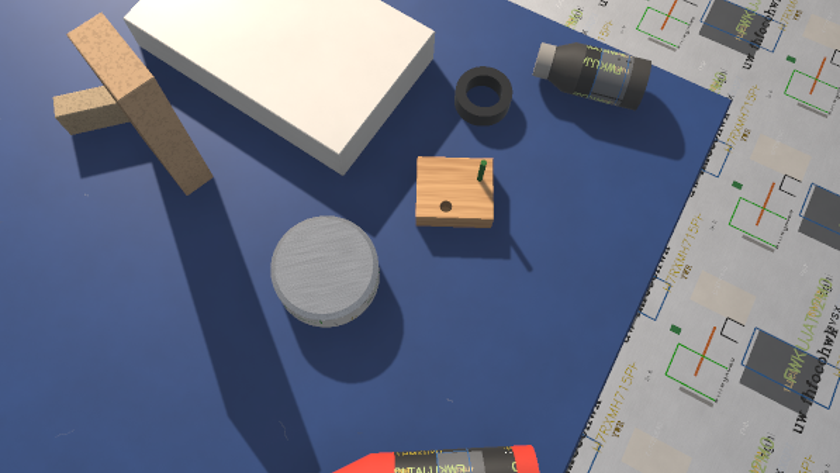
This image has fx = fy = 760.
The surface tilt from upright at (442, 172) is 90°.
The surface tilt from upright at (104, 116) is 0°.
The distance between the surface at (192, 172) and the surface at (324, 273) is 14.3 cm.
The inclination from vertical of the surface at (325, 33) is 90°.
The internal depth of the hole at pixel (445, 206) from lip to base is 1.4 cm.
